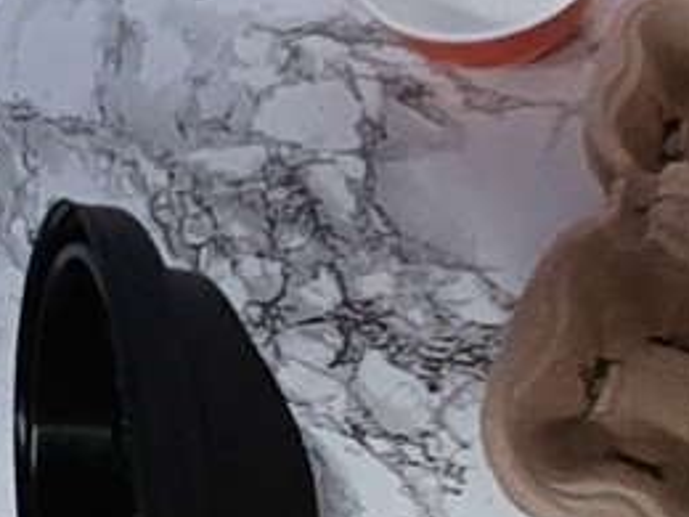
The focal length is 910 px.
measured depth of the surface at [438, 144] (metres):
0.40
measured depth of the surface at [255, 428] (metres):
0.10
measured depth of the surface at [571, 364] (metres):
0.30
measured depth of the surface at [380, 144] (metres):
0.41
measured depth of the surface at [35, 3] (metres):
0.54
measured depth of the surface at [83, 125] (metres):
0.47
